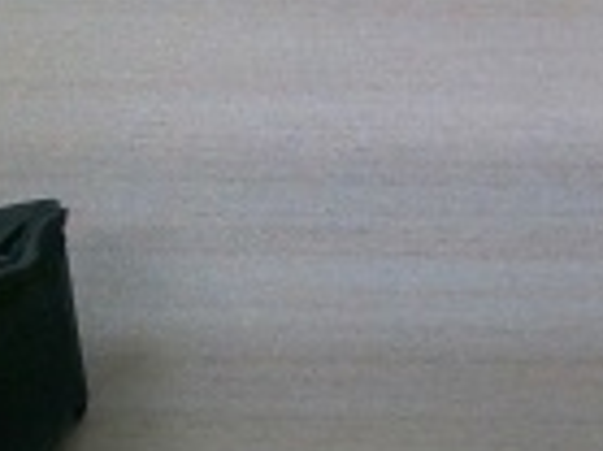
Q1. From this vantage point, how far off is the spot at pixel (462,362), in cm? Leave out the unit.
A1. 10.1

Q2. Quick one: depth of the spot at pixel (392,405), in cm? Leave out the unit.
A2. 10.1

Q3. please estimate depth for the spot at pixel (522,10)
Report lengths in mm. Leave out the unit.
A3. 118

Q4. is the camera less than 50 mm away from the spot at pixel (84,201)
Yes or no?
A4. no

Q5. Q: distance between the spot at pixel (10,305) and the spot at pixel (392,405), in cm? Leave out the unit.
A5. 4.0

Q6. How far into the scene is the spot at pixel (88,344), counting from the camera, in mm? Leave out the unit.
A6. 110

